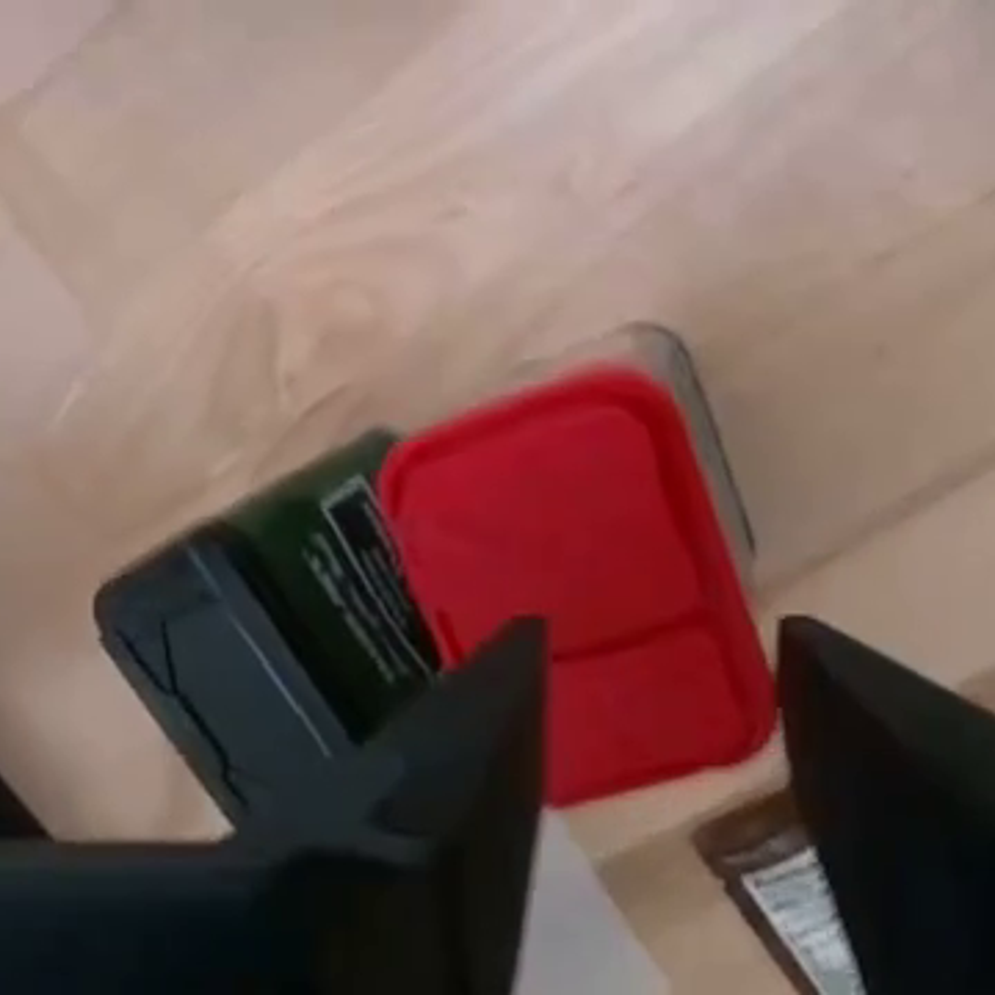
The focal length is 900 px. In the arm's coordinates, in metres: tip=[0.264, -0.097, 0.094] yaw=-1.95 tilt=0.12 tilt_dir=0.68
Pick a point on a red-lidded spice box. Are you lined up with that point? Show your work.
Red-lidded spice box: at (579, 576)
Going straight down, the gripper lands at: (657, 594)
Offset right in the picture ~ -0.012 m
Offset up in the picture ~ 0.002 m
Picture right, in the arm's axes = (cos(yaw), sin(yaw)) = (cos(-1.95), sin(-1.95)) = (-0.370, -0.929)
Picture up, in the arm's axes = (-sin(yaw), cos(yaw)) = (0.929, -0.370)
Move = offset right * picture right + offset up * picture up = -0.012 * (-0.370, -0.929) + 0.002 * (0.929, -0.370) = (0.006, 0.010) m
Target = tip + move = (0.264, -0.097) + (0.006, 0.010) = (0.270, -0.087) m
Distance to move = sqrt(0.006**2 + 0.010**2) = 0.012 m
Lined up (within 0.02 m)? 0.012 < 0.02, so yes
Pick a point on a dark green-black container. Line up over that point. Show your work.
Dark green-black container: at (247, 642)
Going straight down, the gripper lands at: (657, 594)
Offset right in the picture ~ -0.065 m
Offset up in the picture ~ -0.012 m
Picture right, in the arm's axes = (cos(yaw), sin(yaw)) = (cos(-1.95), sin(-1.95)) = (-0.370, -0.929)
Picture up, in the arm's axes = (-sin(yaw), cos(yaw)) = (0.929, -0.370)
Move = offset right * picture right + offset up * picture up = -0.065 * (-0.370, -0.929) + (-0.012) * (0.929, -0.370) = (0.013, 0.065) m
Target = tip + move = (0.264, -0.097) + (0.013, 0.065) = (0.277, -0.032) m
Distance to move = sqrt(0.013**2 + 0.065**2) = 0.066 m
Lined up before moving (within 0.02 m)? 0.066 >= 0.02, so no
